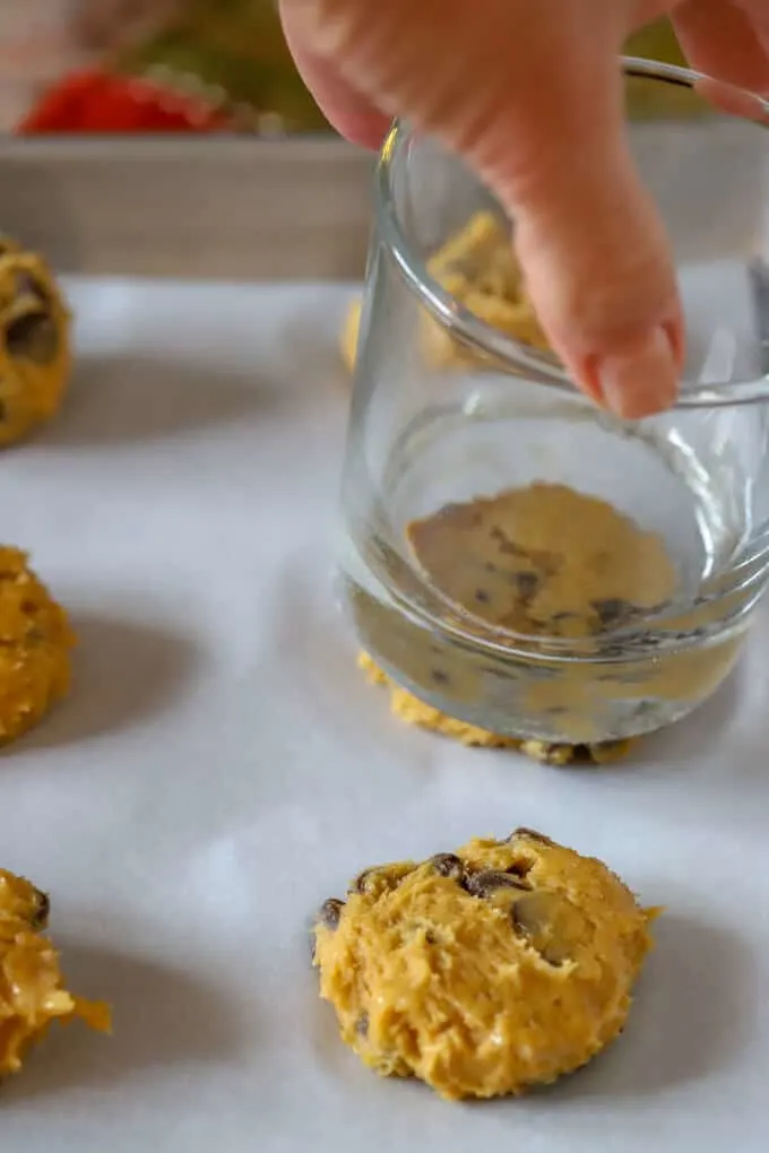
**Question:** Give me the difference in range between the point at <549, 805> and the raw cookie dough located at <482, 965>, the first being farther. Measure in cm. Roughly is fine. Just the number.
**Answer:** 5

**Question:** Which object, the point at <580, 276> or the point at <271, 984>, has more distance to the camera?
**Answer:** point at <271, 984>

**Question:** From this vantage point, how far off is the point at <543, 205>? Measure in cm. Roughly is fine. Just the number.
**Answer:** 24

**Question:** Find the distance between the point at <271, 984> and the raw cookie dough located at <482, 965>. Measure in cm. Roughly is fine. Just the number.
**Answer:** 4

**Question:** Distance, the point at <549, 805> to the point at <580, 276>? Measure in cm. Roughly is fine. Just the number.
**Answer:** 14

